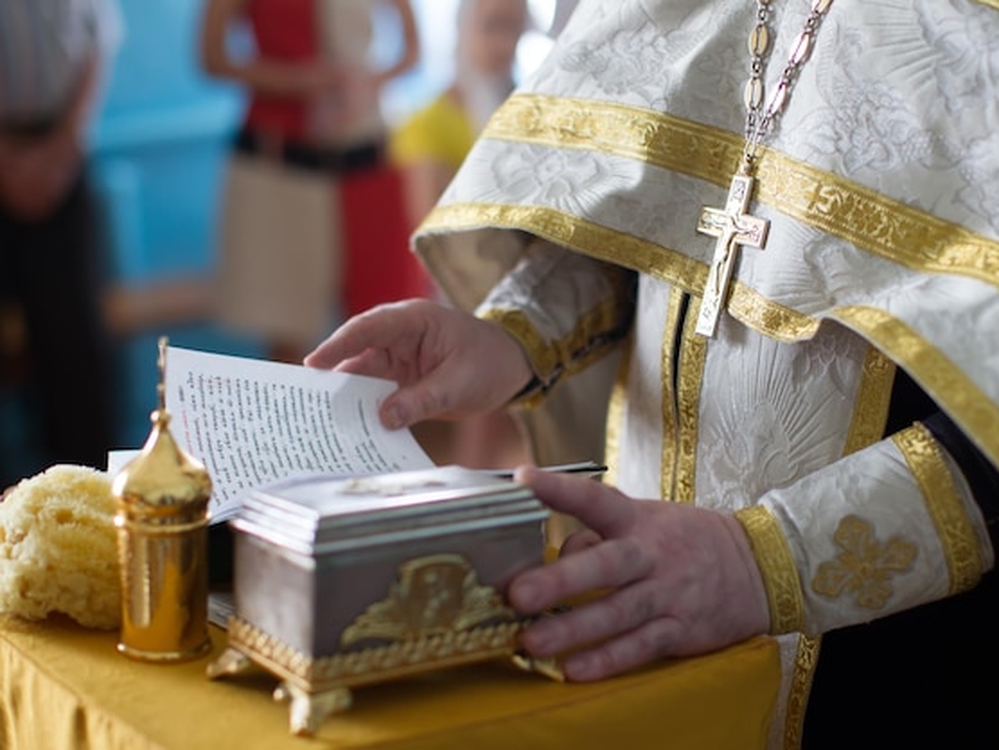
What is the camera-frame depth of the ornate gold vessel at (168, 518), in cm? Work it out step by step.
Opposite edges: (162, 337), (162, 661)
Real size across the view ≈ 16.1 cm
Size in the image = 661 - 337 = 324 px
Focal length ≈ 3090 px
Distance from the camera = focal length · real size / size in the image = 3090 · 16.1 / 324 = 153.5 cm
